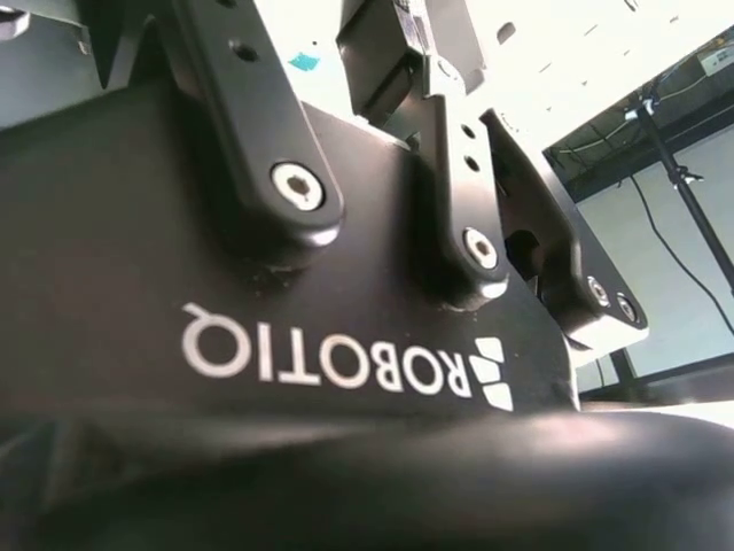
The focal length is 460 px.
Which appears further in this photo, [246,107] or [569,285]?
[569,285]

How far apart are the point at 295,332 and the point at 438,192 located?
0.148 ft

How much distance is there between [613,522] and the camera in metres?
0.060

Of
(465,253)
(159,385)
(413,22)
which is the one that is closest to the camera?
(159,385)

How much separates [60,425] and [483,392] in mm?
64

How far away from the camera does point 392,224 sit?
0.296 ft

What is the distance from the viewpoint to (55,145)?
60mm

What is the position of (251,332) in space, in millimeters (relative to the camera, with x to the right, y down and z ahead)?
(-15, 8, 63)

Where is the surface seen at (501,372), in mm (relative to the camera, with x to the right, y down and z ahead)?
(27, 19, 87)

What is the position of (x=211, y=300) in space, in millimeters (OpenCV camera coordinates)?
(-21, 4, 62)

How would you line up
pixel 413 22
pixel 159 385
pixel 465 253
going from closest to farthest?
pixel 159 385 → pixel 465 253 → pixel 413 22

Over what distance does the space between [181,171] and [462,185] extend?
5.7cm

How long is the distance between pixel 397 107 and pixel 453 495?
11.3cm

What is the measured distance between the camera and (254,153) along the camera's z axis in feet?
0.220

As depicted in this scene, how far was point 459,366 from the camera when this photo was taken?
3.21 inches

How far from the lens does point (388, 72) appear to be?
0.138 m

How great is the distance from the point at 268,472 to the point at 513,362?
0.055 metres

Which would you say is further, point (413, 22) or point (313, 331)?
point (413, 22)

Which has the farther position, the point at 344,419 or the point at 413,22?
the point at 413,22

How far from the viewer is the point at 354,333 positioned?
0.237ft

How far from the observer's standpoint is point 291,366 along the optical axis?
0.209ft

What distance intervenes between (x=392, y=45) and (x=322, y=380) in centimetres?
11.0

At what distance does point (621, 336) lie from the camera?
11.8 centimetres
